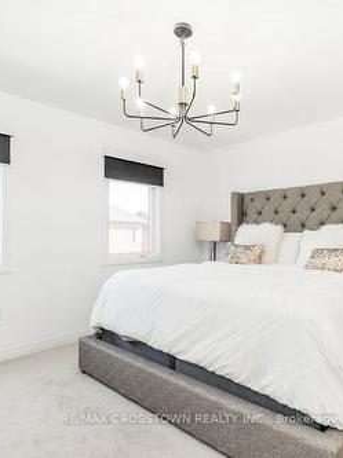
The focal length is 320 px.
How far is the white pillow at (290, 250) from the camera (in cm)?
324.6
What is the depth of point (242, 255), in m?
3.182
